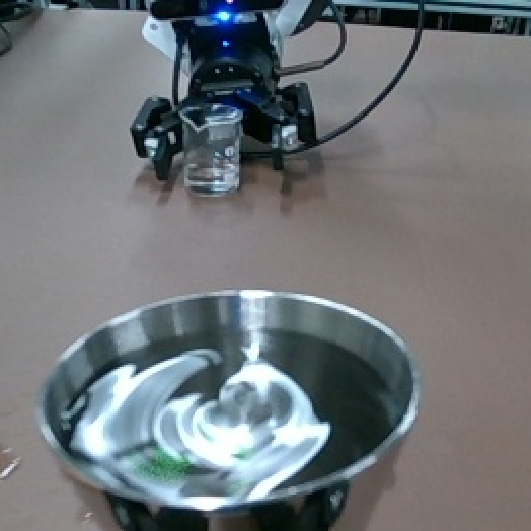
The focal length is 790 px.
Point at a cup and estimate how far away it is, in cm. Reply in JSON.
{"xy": [211, 126], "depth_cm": 59.5}
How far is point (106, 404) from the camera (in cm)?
11.0
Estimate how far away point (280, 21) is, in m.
0.656
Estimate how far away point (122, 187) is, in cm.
63.0
